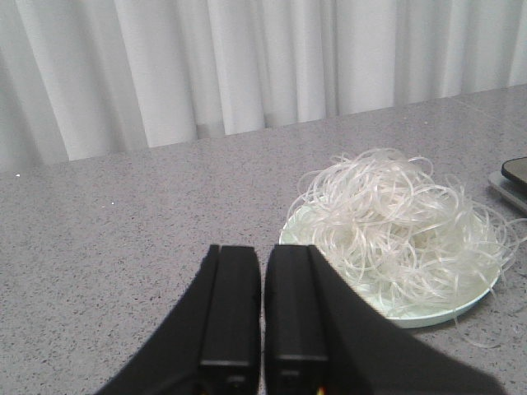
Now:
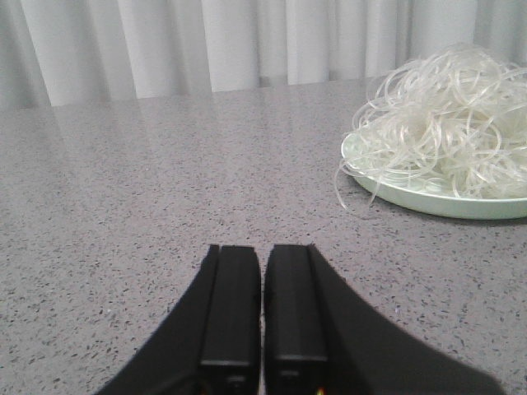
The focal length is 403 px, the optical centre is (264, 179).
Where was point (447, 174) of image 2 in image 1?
[374, 280]
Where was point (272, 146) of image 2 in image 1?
[213, 231]
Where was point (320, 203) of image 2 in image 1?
hidden
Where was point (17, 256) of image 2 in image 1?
out of view
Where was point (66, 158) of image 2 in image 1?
out of view
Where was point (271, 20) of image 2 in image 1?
[202, 72]
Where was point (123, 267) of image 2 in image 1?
out of view
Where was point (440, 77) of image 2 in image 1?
[361, 188]
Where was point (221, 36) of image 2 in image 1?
[153, 92]
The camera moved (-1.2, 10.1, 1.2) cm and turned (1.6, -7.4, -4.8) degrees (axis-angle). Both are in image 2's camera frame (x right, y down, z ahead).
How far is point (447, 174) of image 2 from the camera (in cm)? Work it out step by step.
Same point in image 1: (374, 280)
Lens distortion: small
With the camera's turn undone = (374, 280) rotated by (-1.6, 7.4, 4.8) degrees = (423, 308)
Disparity in y = 308 − 174 = 134 px
Pixels from centre = 308 − 179 = 129 px
Depth = (focal length × move down − pixels from centre × move ahead) ÷ disparity = (403 × 10.1 − 129 × 1.2) ÷ 134 = (4070.3 − 154.8) ÷ 134 = 3915.5 ÷ 134 = 29.2 cm
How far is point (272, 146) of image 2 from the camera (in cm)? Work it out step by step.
Same point in image 1: (213, 231)
Lens distortion: small
With the camera's turn undone = (213, 231) rotated by (-1.6, 7.4, 4.8) degrees = (261, 240)
Disparity in y = 240 − 146 = 94 px
Pixels from centre = 240 − 179 = 61 px
Depth = (focal length × move down − pixels from centre × move ahead) ÷ disparity = (403 × 10.1 − 61 × 1.2) ÷ 94 = (4070.3 − 73.2) ÷ 94 = 3997.1 ÷ 94 = 42.5 cm
